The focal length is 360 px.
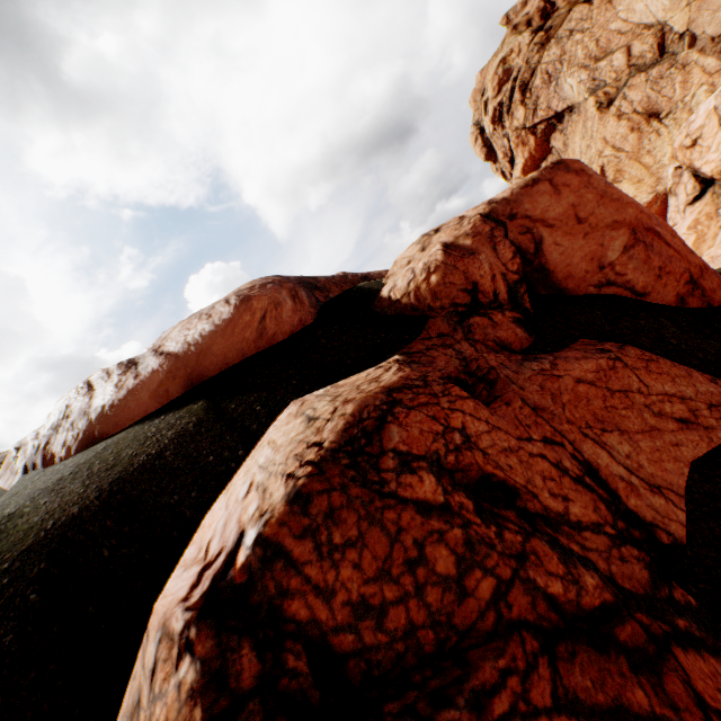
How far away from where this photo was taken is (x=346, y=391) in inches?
165

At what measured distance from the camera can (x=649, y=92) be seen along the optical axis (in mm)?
24422

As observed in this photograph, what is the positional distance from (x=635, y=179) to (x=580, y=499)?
31.0 metres

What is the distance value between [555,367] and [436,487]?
3088mm

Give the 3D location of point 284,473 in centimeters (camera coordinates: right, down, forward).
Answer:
(-65, 97, 309)

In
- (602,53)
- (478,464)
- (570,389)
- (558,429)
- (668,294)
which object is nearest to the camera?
(478,464)

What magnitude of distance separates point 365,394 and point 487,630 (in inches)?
84.1

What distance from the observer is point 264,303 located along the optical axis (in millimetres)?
6973

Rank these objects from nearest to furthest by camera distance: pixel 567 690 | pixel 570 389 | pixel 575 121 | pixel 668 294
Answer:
pixel 567 690 < pixel 570 389 < pixel 668 294 < pixel 575 121

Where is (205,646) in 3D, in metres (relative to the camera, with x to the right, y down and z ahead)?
(-1.04, 1.91, 2.41)

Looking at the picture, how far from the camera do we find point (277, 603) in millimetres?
2559

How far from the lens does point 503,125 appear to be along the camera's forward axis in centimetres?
3475

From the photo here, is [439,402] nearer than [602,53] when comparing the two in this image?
Yes

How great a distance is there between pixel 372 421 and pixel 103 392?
592 cm

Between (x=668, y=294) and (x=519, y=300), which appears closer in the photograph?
(x=519, y=300)

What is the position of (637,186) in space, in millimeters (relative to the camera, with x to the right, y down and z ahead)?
(19467, -12251, 25375)

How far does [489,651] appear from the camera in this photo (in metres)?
2.27

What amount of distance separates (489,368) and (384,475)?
2817 millimetres

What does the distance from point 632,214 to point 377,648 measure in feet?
27.9

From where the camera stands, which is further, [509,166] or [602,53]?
[509,166]

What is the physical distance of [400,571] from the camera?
8.42 feet

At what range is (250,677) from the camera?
7.66ft

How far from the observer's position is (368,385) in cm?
413
